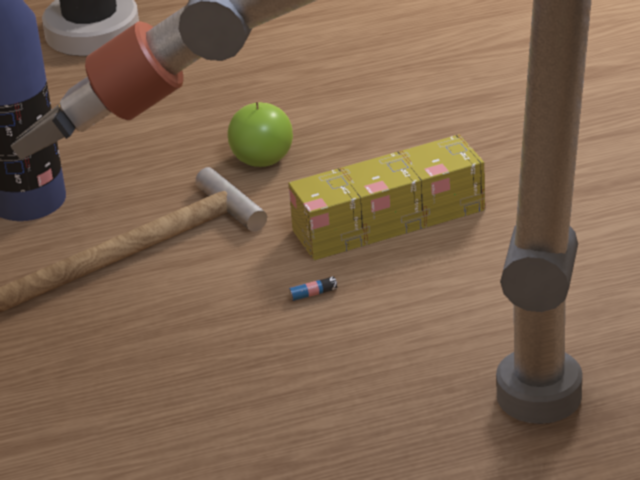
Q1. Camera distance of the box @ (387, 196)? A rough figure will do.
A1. 7 ft

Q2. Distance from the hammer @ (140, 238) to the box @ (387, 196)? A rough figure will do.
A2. 1 ft

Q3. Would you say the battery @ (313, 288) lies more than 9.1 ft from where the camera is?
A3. no

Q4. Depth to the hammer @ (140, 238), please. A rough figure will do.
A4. 7 ft

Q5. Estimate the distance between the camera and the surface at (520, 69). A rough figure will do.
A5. 8 ft

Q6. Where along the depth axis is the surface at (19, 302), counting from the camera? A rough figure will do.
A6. 7 ft

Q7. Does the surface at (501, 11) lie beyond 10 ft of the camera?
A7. no

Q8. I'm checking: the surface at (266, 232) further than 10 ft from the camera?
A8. no

